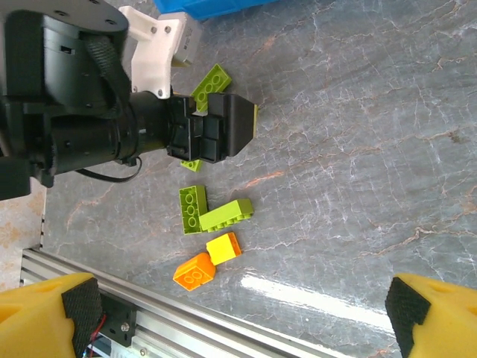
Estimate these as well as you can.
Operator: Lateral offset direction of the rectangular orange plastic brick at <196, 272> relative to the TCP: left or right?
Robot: It's left for the rectangular orange plastic brick at <196, 272>.
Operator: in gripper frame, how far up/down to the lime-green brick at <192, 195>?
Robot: In the gripper's frame, the vertical correction needed to align with the lime-green brick at <192, 195> is 12.6cm down.
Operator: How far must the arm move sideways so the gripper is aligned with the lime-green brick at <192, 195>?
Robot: Roughly 6.8cm left for the lime-green brick at <192, 195>.
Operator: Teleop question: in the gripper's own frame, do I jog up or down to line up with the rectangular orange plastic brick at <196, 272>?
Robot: To aim directly at the rectangular orange plastic brick at <196, 272>, the end effector must shift, in its own frame, down.
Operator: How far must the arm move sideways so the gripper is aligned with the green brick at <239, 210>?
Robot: 0.3cm left to line up with the green brick at <239, 210>.
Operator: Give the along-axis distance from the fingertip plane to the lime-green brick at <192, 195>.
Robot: The lime-green brick at <192, 195> is 28.0cm ahead.
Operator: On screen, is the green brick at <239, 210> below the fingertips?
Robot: No.
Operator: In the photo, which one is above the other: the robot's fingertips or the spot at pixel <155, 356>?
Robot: In the photo, the robot's fingertips are above the spot at pixel <155, 356>.
